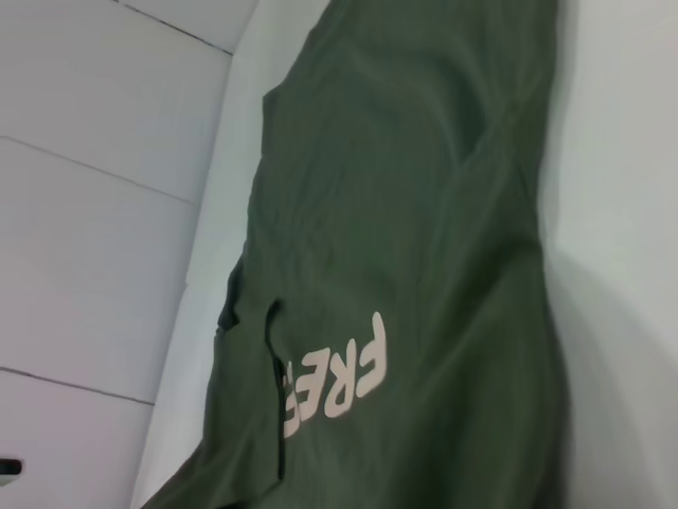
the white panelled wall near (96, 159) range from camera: 115.3 cm
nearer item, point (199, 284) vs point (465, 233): point (465, 233)
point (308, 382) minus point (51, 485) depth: -44.7 cm
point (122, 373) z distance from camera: 101.8 cm
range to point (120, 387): 100.7 cm
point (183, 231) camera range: 118.0 cm
